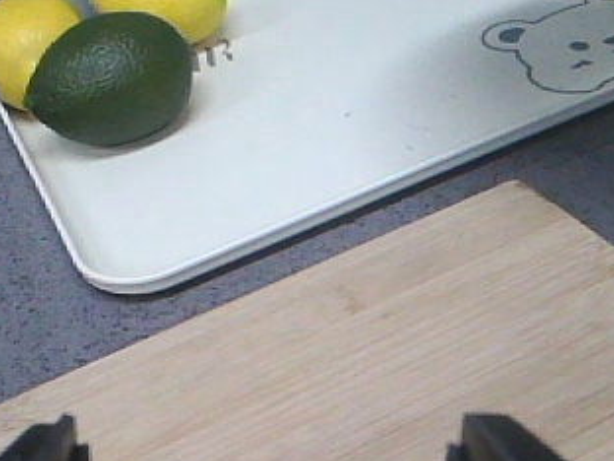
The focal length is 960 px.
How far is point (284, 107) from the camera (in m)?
0.510
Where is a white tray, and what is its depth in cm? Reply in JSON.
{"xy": [384, 56], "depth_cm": 53.4}
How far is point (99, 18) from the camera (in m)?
0.484
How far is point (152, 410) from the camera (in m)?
0.341
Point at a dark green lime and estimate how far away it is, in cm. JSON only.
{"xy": [109, 85], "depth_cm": 46.5}
